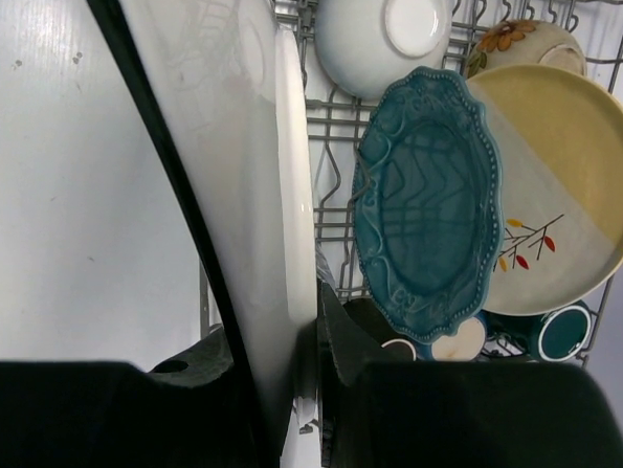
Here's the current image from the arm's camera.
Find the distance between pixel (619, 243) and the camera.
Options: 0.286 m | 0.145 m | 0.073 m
0.286 m
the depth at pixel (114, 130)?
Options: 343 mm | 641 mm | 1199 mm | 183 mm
343 mm
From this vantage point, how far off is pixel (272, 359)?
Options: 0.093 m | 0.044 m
0.093 m
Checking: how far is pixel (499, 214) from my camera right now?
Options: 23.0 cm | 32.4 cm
23.0 cm
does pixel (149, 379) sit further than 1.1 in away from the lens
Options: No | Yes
Yes
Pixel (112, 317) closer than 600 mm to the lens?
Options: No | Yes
Yes
